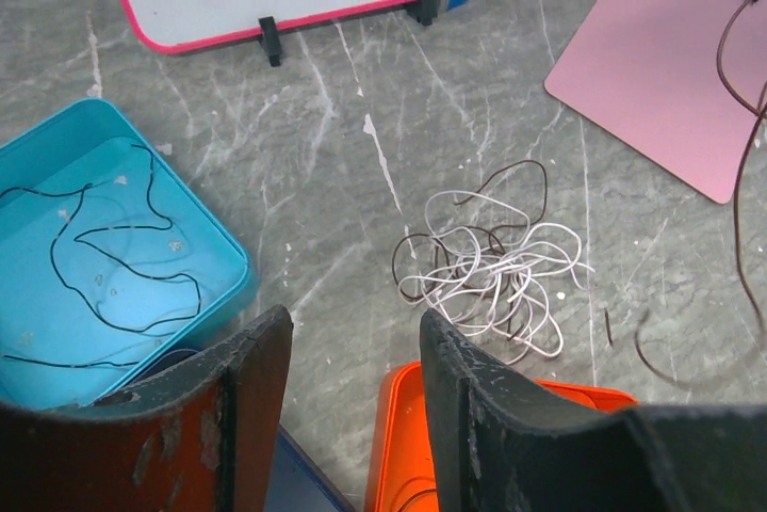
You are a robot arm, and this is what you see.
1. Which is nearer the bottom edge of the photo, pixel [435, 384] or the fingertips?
Pixel [435, 384].
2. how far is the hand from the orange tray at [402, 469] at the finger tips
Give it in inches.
~9.5in.
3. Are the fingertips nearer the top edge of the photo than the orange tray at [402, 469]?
Yes.
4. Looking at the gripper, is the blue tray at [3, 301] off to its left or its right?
Left.
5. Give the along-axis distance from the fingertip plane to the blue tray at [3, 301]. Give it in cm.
~10.4cm.
